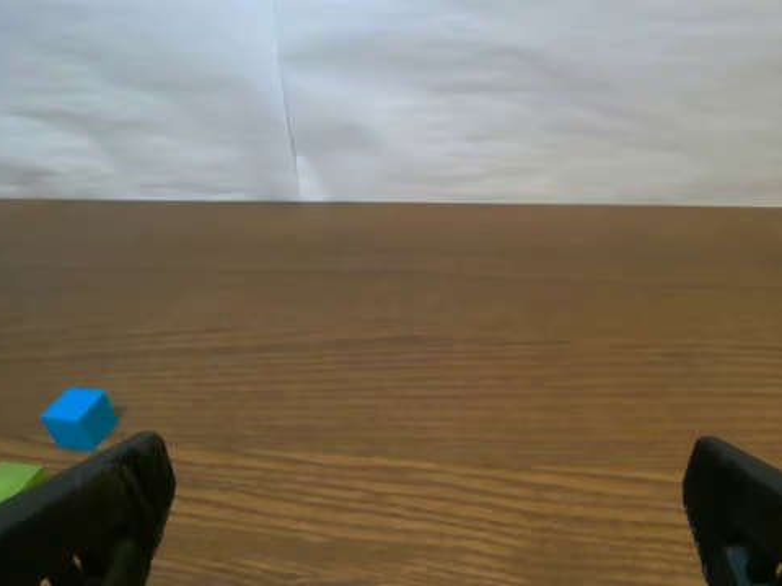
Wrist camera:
Input: For a two-finger grasp, how wide is the small blue cube @ (80,420)? Report lengths in centimeters. Format: JSON
Output: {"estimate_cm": 4.2}
Input: Could you work out the distance between the green cube @ (8,479) and the small blue cube @ (80,420)? Report lengths in centimeters. Format: JSON
Output: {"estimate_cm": 4.7}
Input: Looking at this photo, what's the depth of the small blue cube @ (80,420)? Report lengths in centimeters. Format: JSON
Output: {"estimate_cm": 31.9}
